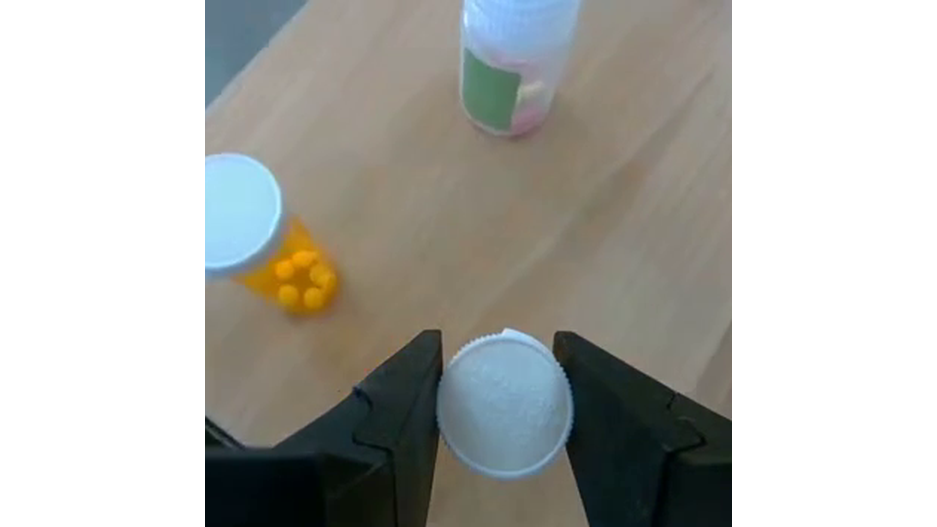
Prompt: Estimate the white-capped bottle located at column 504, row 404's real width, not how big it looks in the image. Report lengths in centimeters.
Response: 2.6 cm

